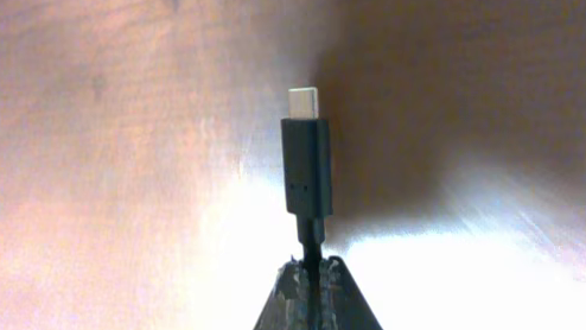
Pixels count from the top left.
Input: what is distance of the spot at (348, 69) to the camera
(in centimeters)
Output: roughly 9.5 cm
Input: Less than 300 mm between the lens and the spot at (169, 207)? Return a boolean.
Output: true
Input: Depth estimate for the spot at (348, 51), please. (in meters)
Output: roughly 0.094 m
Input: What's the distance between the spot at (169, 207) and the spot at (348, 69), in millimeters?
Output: roughly 73 mm
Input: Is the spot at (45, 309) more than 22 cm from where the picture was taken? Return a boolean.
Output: false
